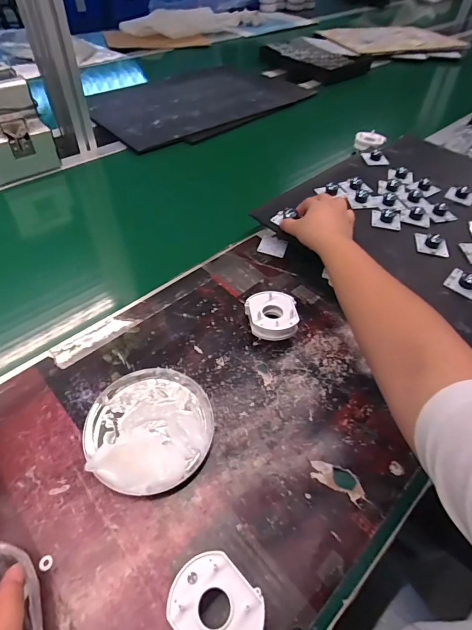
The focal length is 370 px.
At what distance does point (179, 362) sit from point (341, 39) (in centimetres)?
158.6

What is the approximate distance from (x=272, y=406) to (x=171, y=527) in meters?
0.15

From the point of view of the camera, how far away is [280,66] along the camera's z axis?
1225mm

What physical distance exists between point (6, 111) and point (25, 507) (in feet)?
2.17

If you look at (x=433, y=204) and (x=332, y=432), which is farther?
(x=433, y=204)

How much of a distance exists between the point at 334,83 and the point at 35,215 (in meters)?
0.97

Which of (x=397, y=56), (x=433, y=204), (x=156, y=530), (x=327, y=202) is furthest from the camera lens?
(x=397, y=56)

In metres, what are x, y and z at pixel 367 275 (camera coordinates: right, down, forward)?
(0.140, -0.043, 0.391)

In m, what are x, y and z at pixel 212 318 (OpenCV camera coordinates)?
(-0.031, 0.005, 0.488)

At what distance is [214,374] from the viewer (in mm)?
435

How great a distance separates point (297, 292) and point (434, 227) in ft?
0.86

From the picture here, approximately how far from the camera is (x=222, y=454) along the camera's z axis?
378 millimetres

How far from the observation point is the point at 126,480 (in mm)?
345

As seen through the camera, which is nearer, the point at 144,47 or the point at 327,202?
the point at 327,202

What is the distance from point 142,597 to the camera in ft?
0.99

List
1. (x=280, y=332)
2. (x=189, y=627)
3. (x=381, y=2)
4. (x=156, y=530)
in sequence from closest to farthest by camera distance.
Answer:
(x=189, y=627) → (x=156, y=530) → (x=280, y=332) → (x=381, y=2)

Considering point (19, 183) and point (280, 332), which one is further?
point (19, 183)

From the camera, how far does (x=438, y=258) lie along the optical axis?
0.54 meters

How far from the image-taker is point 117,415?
397 mm

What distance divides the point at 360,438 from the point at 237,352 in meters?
0.17

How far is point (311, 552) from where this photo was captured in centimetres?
32.6

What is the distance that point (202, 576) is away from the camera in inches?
11.52

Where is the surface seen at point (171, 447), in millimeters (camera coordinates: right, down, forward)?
(-64, 130, 368)
